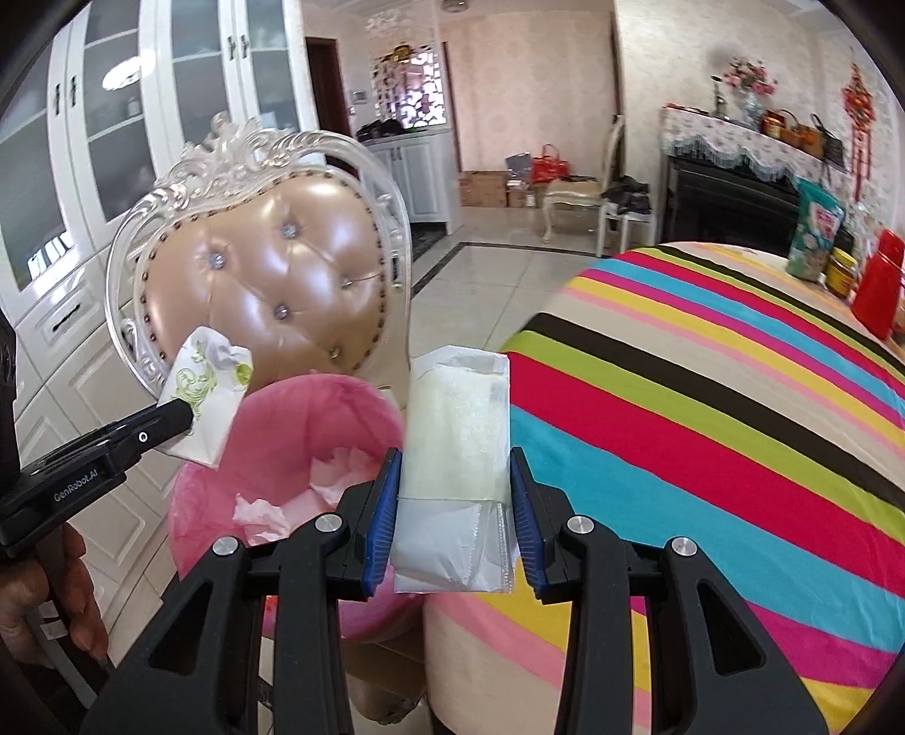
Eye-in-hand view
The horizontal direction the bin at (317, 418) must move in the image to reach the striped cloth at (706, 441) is right.
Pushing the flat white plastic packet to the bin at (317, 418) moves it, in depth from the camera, farther
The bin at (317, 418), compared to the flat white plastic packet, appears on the left side in the image.
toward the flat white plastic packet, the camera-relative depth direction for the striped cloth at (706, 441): closer
